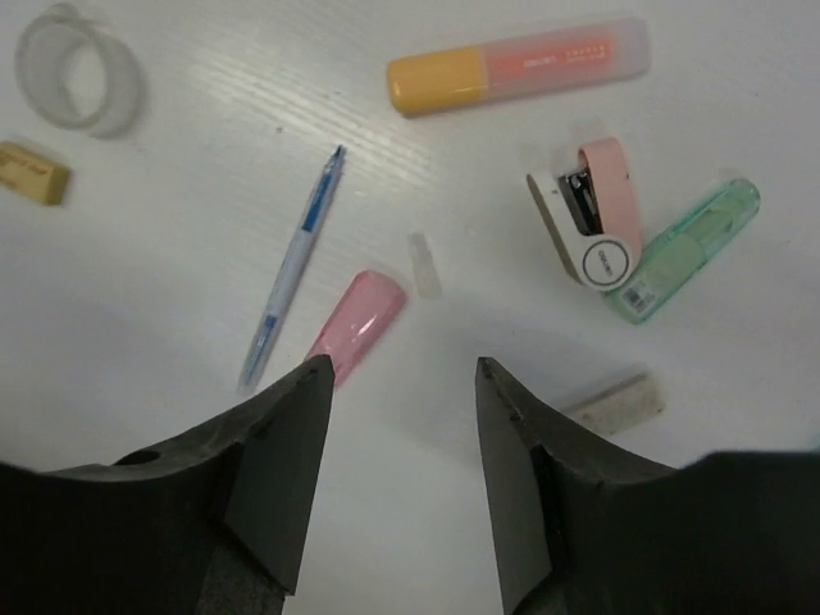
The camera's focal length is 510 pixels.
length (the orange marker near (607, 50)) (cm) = 12.0
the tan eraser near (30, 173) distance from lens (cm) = 25.5
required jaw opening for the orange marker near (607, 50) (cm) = 2.4
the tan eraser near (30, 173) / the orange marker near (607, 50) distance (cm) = 29.0
